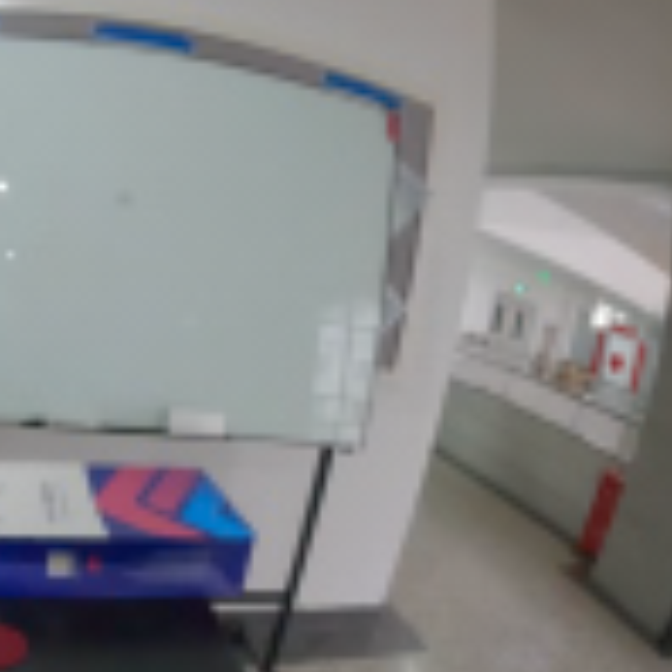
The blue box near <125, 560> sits 0.8 meters from the camera.
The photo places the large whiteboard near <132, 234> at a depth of 1.2 meters.
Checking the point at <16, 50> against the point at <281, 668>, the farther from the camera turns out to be the point at <281, 668>.
